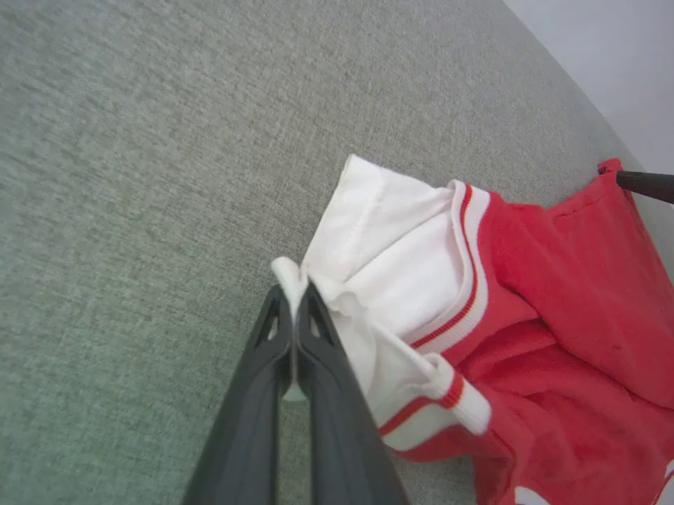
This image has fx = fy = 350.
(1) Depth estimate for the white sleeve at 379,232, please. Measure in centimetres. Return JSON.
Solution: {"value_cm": 13.0}
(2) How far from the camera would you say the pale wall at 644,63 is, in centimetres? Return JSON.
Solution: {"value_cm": 48.4}
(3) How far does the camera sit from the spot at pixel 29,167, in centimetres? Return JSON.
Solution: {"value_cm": 8.4}
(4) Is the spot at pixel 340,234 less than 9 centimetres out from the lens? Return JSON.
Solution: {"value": false}
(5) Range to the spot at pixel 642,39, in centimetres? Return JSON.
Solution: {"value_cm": 45.7}
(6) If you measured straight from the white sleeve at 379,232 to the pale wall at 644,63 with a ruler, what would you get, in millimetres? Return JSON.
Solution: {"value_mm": 597}
